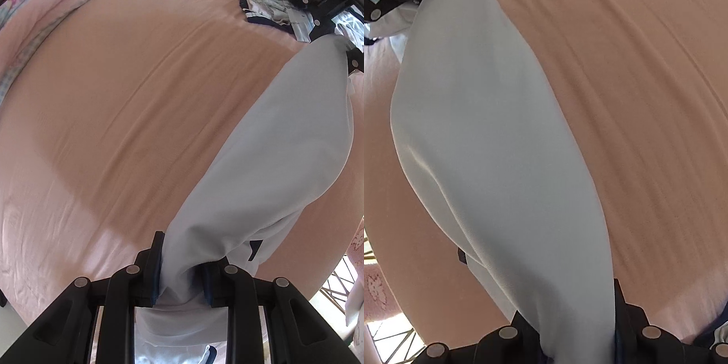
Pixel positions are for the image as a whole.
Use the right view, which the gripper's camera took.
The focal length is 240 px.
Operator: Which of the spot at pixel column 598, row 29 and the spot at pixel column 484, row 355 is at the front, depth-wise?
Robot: spot at pixel column 484, row 355
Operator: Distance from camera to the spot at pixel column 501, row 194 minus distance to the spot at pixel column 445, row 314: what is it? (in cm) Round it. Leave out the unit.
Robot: -10
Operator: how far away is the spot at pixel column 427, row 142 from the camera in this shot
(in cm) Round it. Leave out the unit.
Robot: 8
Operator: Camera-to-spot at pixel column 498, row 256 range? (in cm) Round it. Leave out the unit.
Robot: 8
